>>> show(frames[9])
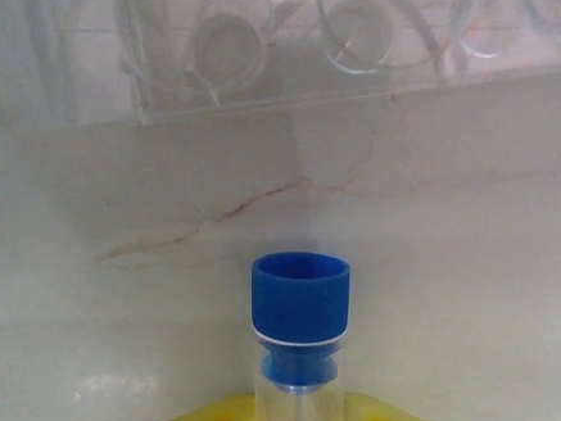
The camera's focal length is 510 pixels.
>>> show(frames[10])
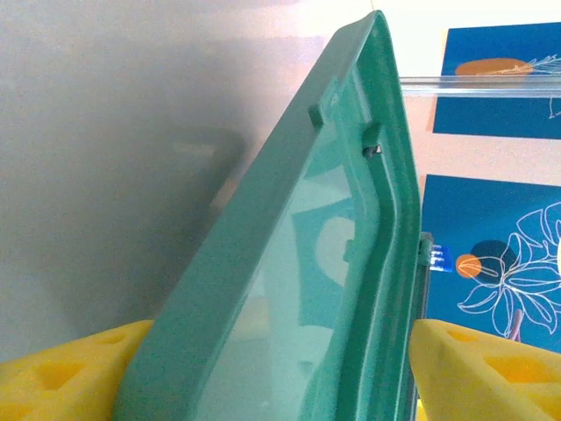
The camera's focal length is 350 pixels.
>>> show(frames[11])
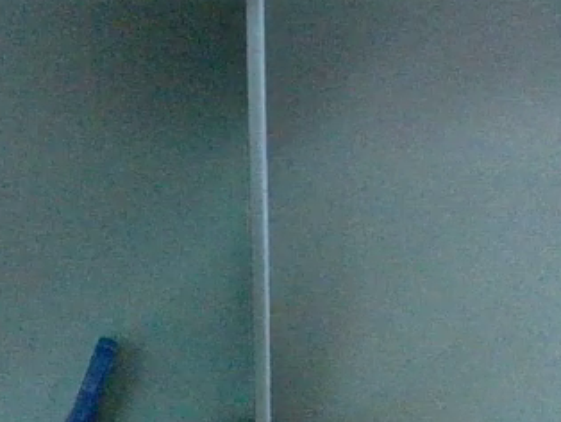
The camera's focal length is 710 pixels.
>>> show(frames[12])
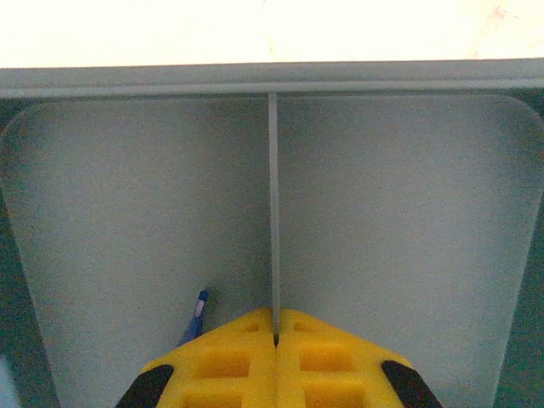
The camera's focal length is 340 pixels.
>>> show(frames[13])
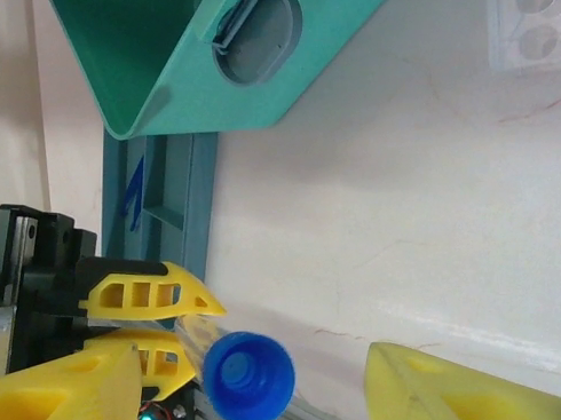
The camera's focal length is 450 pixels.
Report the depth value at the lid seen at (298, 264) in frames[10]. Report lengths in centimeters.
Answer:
About 15.0 cm.
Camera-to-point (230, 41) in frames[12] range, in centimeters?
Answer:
About 26.7 cm.
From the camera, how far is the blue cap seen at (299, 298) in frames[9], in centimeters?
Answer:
About 7.5 cm.
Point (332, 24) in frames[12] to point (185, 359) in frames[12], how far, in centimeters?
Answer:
About 26.7 cm.
